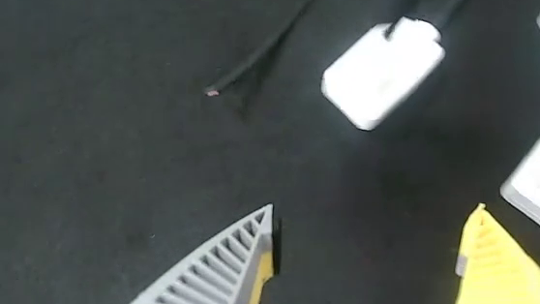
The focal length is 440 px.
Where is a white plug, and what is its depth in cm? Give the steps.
Position in the image: (375, 76)
Edge pixels: (339, 108), (430, 24)
Size in pixels = √((430 - 339)² + (108 - 24)²) = 124 px
Actual size ≈ 5.4 cm
Depth = focal length · actual size / size in pixels = 440 · 5.4 / 124 = 19.2 cm
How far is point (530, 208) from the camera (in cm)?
18.6
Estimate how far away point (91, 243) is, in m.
0.187
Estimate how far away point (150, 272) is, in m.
0.186
